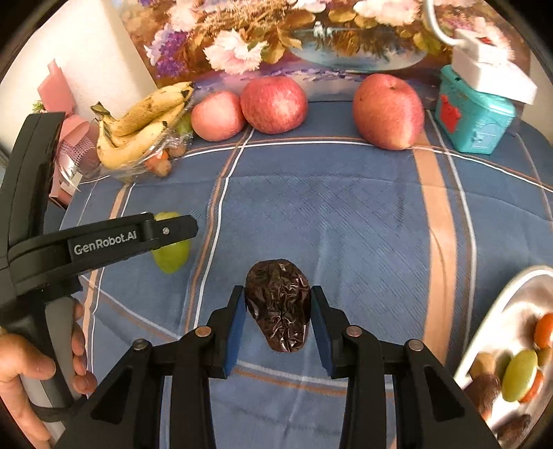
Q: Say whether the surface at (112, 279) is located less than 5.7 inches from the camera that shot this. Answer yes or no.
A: no
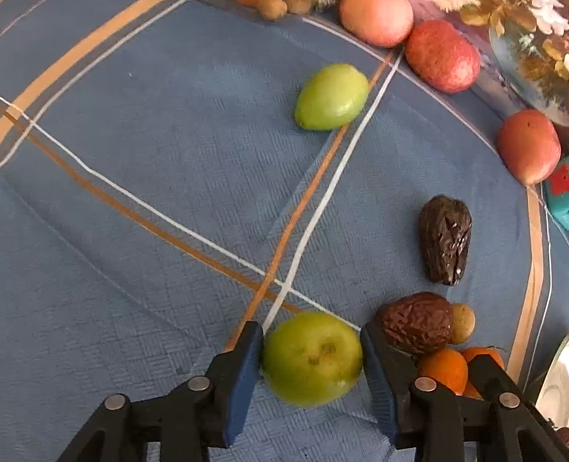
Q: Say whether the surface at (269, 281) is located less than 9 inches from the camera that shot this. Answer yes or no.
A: yes
